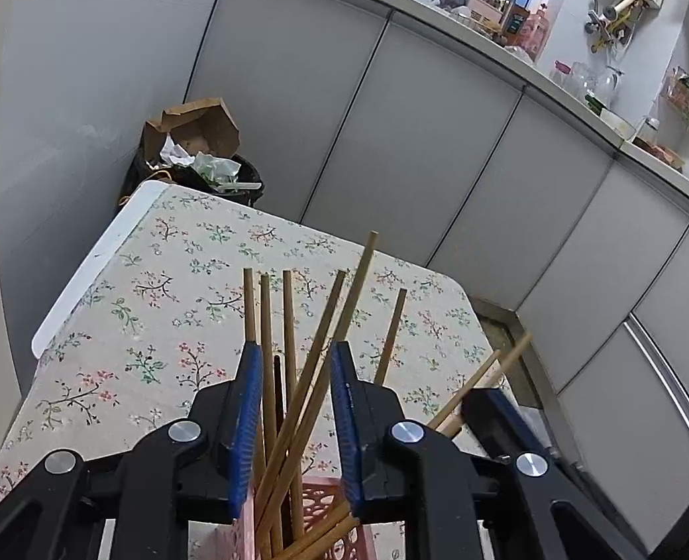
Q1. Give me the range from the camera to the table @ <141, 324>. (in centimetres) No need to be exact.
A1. 37 cm

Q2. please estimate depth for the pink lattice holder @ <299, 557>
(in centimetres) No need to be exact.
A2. 20 cm

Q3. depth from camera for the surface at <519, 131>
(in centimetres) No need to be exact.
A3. 99 cm

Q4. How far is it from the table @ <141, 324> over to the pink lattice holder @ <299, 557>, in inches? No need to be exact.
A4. 11 in

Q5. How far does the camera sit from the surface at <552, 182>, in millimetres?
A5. 1080 mm

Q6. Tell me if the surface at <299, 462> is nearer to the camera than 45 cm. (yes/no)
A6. Yes

